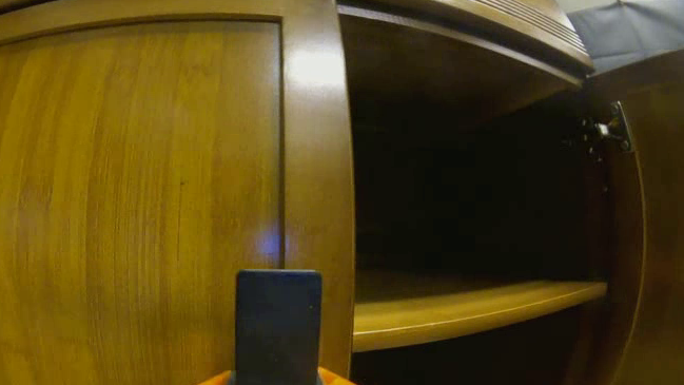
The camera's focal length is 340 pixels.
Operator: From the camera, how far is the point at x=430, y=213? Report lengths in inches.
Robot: It's roughly 21.0 in from the lens.
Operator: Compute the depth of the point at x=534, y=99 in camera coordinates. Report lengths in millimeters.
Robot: 323 mm, roughly.
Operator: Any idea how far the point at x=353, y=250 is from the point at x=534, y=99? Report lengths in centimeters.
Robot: Straight line: 30.9 cm.
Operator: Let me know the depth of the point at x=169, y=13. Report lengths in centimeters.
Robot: Its depth is about 14.7 cm.
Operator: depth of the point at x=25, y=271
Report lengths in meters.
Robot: 0.105 m, roughly.
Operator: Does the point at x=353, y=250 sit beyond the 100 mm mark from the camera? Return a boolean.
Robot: True
